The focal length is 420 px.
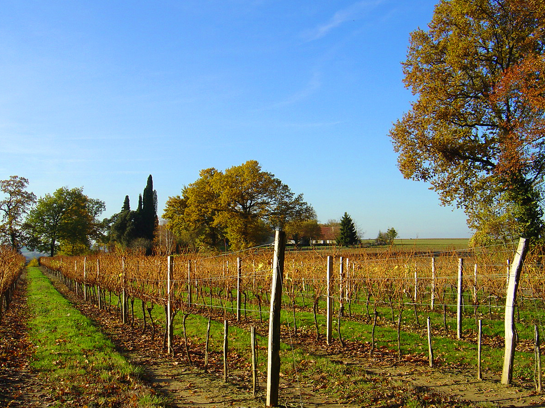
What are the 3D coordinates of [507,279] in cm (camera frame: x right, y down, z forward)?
(643, 208, 1154)

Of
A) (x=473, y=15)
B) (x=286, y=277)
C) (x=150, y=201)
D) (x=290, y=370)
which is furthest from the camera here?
(x=150, y=201)

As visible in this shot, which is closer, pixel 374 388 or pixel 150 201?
pixel 374 388

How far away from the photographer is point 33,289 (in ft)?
74.2

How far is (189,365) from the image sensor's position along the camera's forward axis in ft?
25.2

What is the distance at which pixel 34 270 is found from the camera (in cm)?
4725

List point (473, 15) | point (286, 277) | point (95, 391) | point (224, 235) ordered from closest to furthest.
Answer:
point (95, 391)
point (286, 277)
point (473, 15)
point (224, 235)

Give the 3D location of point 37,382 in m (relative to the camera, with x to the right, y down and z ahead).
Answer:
(-3.67, 2.80, 6.48)

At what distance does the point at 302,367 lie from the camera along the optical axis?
741cm

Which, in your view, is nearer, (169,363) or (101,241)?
(169,363)

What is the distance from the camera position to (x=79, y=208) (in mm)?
57942

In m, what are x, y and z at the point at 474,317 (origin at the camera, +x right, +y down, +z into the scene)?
(5.88, 3.29, 12.22)

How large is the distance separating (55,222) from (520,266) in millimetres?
59329

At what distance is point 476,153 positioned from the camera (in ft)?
58.6

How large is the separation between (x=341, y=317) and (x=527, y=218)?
31.3 feet

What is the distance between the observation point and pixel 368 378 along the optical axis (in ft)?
21.9

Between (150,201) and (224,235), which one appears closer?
(224,235)

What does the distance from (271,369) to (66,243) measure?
56.6 m

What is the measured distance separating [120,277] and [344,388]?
29.6 ft

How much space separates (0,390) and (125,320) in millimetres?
6393

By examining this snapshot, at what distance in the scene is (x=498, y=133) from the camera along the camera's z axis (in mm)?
17414

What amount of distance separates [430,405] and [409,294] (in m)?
8.49

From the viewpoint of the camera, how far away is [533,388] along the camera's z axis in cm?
618
